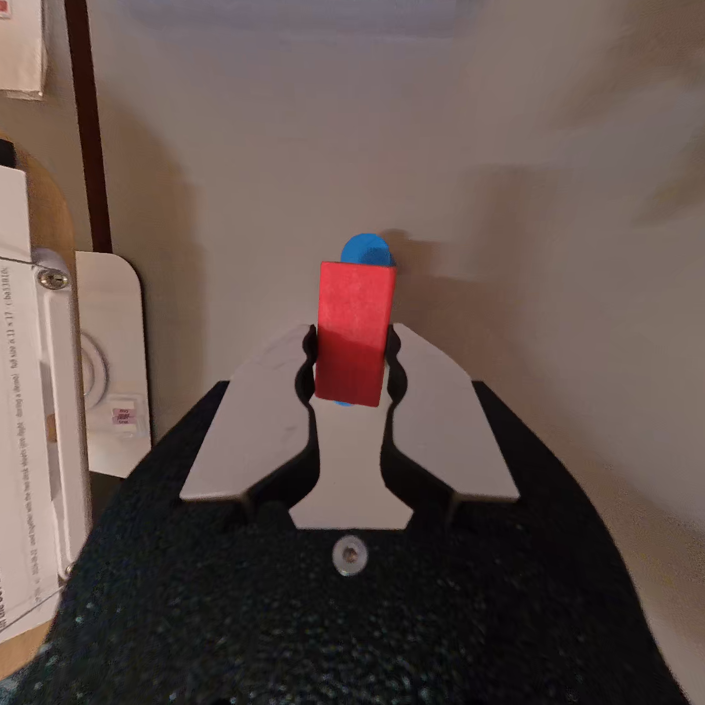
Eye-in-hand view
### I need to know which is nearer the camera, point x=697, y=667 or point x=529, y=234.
point x=529, y=234

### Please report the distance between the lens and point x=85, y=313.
282mm

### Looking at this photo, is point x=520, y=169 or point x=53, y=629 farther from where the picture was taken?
point x=520, y=169

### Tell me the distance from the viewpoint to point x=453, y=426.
77mm

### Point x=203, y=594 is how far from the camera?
45mm

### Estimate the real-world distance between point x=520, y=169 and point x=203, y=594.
262mm

